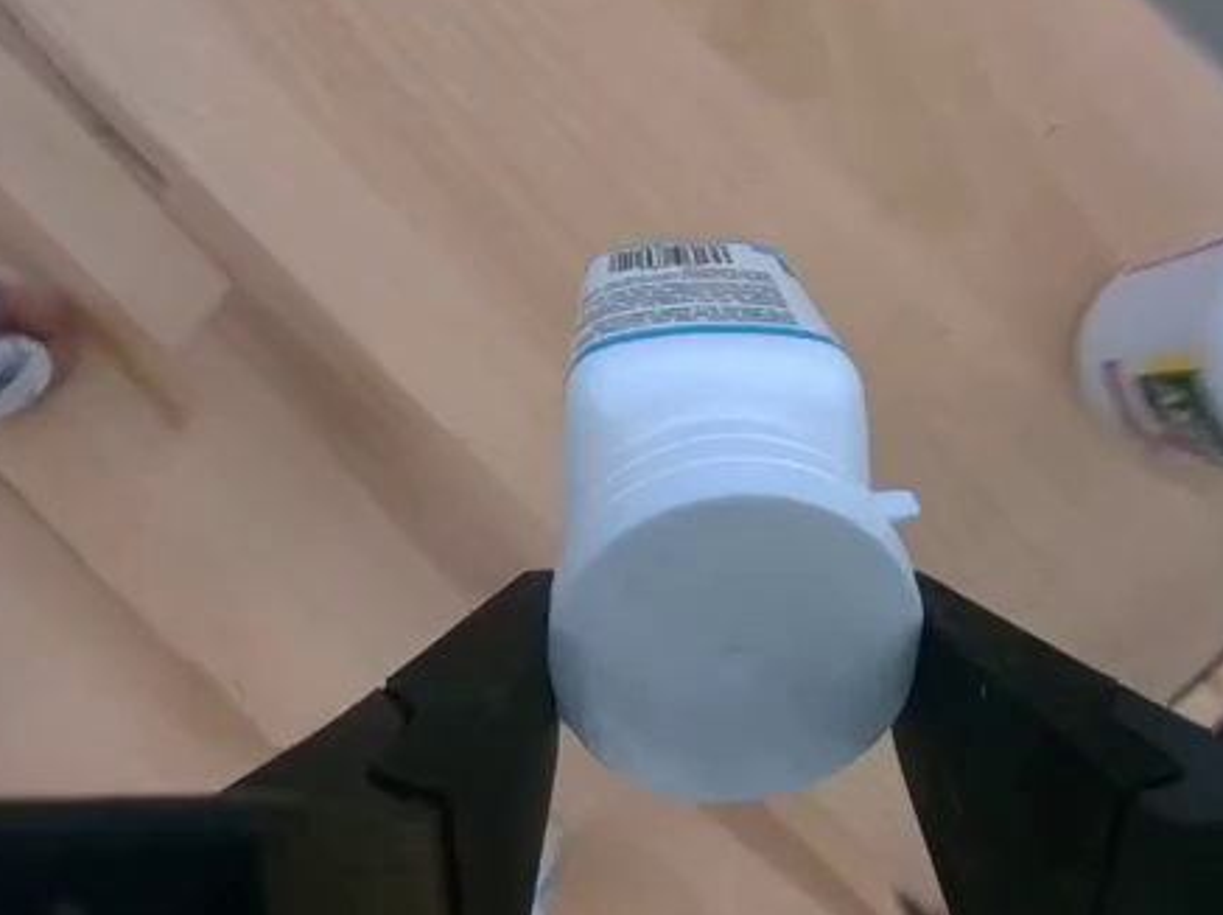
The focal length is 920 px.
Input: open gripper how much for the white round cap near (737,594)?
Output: 3.6 cm
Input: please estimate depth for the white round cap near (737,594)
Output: 8.7 cm
